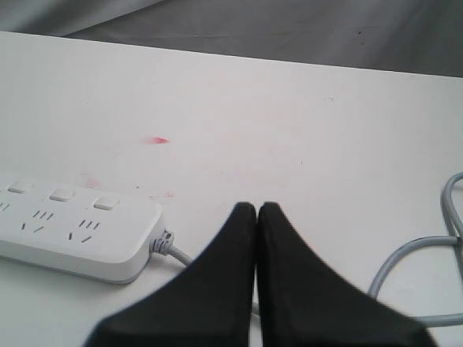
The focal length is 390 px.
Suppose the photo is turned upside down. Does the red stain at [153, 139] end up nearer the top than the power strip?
no

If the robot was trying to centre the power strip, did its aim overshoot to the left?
no

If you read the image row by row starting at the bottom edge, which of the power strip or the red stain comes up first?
the power strip

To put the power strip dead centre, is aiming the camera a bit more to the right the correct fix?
no

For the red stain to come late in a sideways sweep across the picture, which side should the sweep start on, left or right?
right

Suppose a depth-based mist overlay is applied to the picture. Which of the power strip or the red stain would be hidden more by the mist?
the red stain

